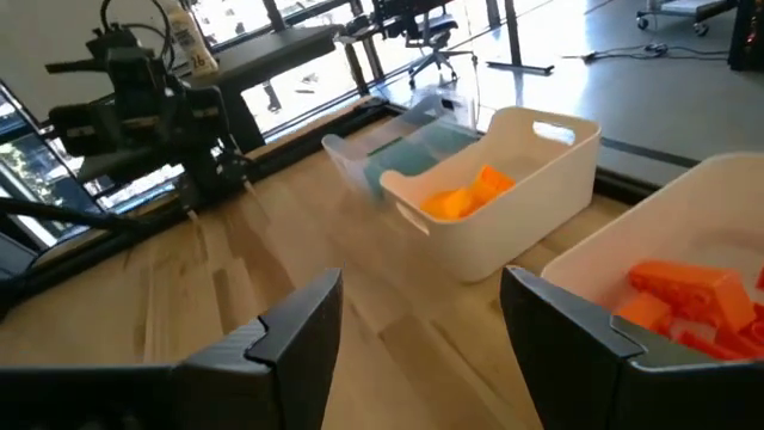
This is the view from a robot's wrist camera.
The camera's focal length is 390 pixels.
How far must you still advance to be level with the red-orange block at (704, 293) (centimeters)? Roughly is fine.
roughly 10 centimeters
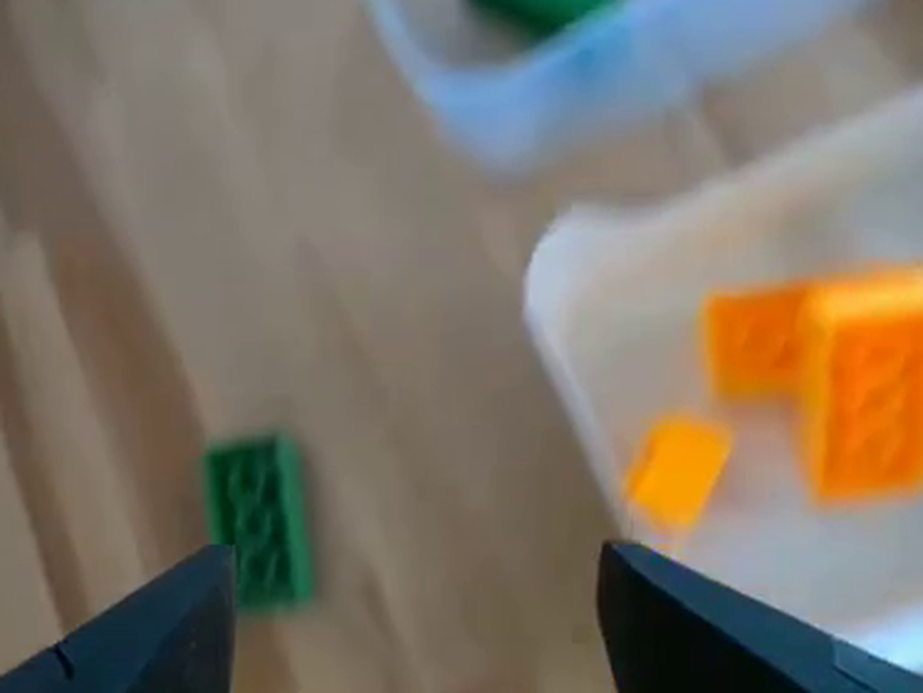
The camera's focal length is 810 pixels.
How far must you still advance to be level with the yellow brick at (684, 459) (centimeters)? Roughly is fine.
roughly 13 centimeters
